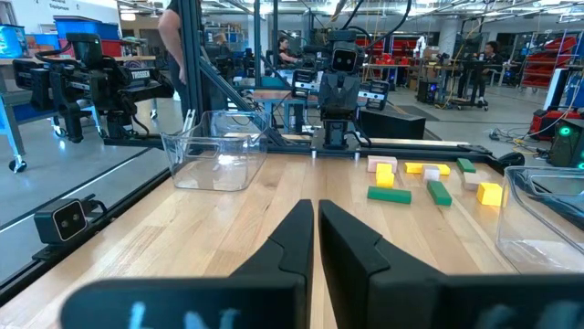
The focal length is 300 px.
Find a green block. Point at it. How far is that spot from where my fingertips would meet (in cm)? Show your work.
Where the fingertips would meet: at (319, 212), depth ≈ 10.9 cm
Green block: at (388, 195), depth ≈ 51.9 cm
Ahead = object depth - fingertip depth = 51.9 - 10.9 = 41.0 cm
Right of the fingertips ≈ 16.2 cm
Down from the fingertips ≈ 4.0 cm
Distance = sqrt(ahead^2 + right^2 + down^2) = sqrt(41.0^2 + 16.2^2 + 4.0^2) = 44.3 cm
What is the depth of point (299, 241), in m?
0.07
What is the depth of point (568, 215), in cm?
46.2
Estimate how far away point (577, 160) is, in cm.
275.5
